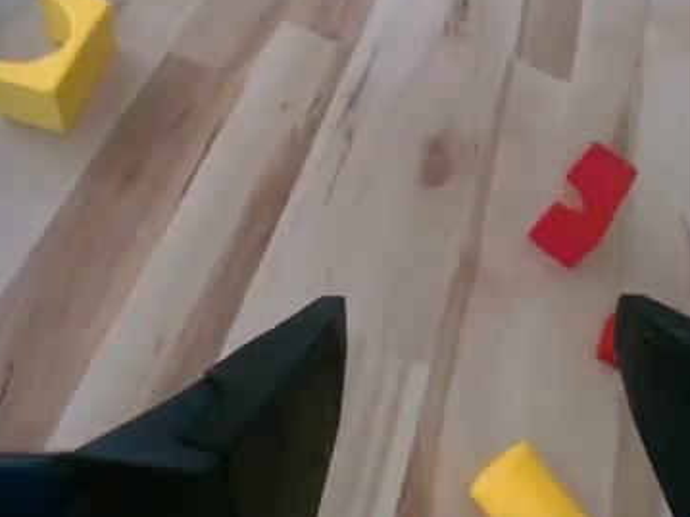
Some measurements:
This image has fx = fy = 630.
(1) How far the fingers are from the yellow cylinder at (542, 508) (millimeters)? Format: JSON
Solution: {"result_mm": 161}
